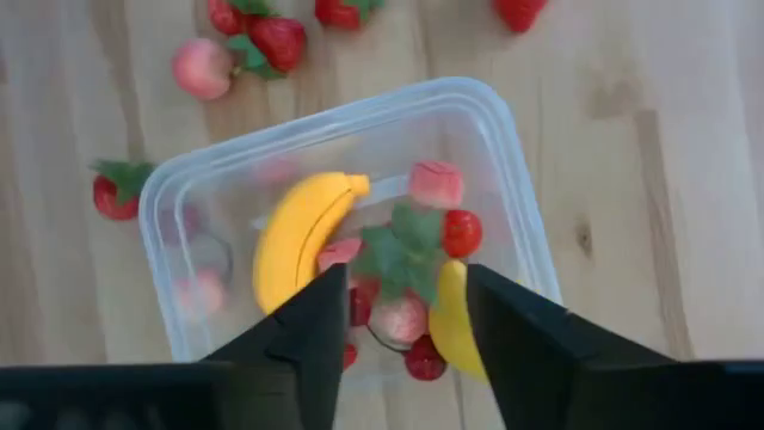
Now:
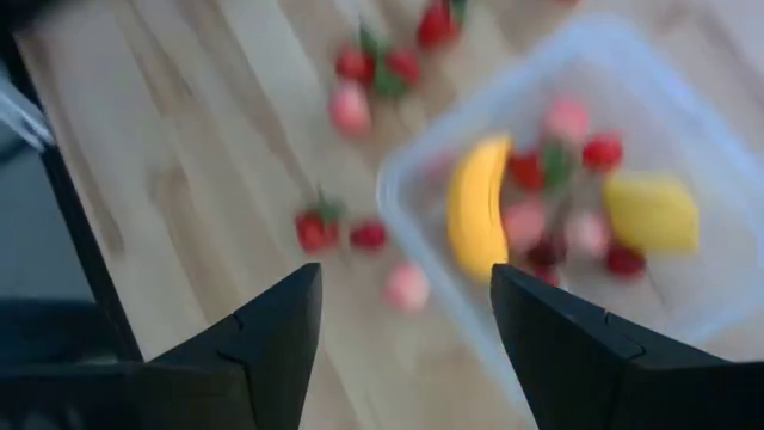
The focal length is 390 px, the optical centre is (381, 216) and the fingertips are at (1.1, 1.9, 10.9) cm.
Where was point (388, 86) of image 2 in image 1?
[251, 60]
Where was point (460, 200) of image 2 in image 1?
[279, 222]
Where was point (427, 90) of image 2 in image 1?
[312, 76]
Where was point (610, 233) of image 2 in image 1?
[428, 326]
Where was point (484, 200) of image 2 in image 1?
[302, 233]
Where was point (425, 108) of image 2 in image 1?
[296, 97]
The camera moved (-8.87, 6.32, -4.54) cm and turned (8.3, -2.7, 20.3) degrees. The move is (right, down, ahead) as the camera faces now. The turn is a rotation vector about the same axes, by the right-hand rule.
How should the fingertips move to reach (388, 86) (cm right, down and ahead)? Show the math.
Same point in image 1: (251, 60)
Lens distortion: small
Corrected for the turn = (251, 60) rotated by (-8.3, 2.7, -20.3) degrees = (241, 171)
Shift in x = 241 - 388 = -147 px
Pixels from centre = 241 - 381 = -140 px
Depth = (focal length × move right - pixels from centre × move ahead) / shift = (390 × (-8.87) - (-140) × (-4.54)) / (-147) = (-3459.3 - 635.6) / (-147) = -4094.9 / (-147) = 27.9 cm
Right of the camera = (x - centre x) × depth / focal length = (388 - 381) × 27.9 / 390 = 0.5 cm
Down from the camera = (y - centre y) × depth / focal length = (86 - 216) × 27.9 / 390 = -9.3 cm
Offset = (right, down, depth) - fingertips = (0.5, -9.3, 27.9) - (1.1, 1.9, 10.9) = (-0.6, -11.2, 17.0) cm
Between the fingers? no
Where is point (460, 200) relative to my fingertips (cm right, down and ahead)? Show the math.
Same point in image 1: (279, 222)
Lens distortion: small
Corrected for the turn = (279, 222) rotated by (-8.3, 2.7, -20.3) degrees = (315, 310)
Shift in x = 315 - 460 = -145 px
Pixels from centre = 315 - 381 = -66 px
Depth = (focal length × move right - pixels from centre × move ahead) / shift = (390 × (-8.87) - (-66) × (-4.54)) / (-145) = (-3459.3 - 299.64) / (-145) = -3758.94 / (-145) = 25.9 cm
Right of the camera = (x - centre x) × depth / focal length = (460 - 381) × 25.9 / 390 = 5.2 cm
Down from the camera = (y - centre y) × depth / focal length = (200 - 216) × 25.9 / 390 = -1.1 cm
Offset = (right, down, depth) - fingertips = (5.2, -1.1, 25.9) - (1.1, 1.9, 10.9) = (4.1, -3.0, 15.0) cm
Between the fingers? no
